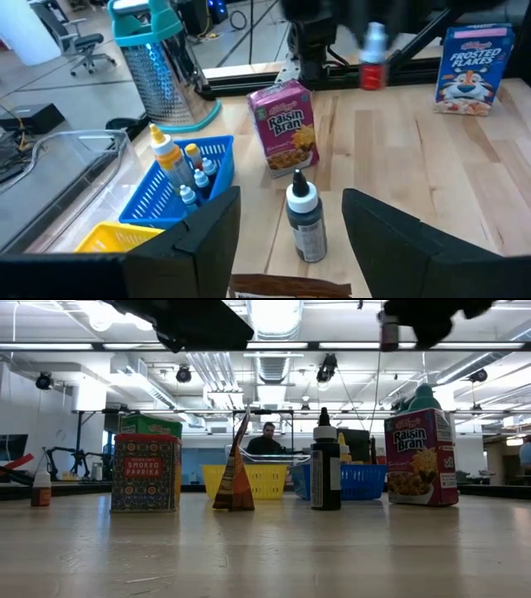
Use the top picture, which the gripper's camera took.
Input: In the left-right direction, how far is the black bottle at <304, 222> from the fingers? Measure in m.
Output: 0.023 m to the right
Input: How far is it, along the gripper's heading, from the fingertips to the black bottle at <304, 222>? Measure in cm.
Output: 11.0 cm
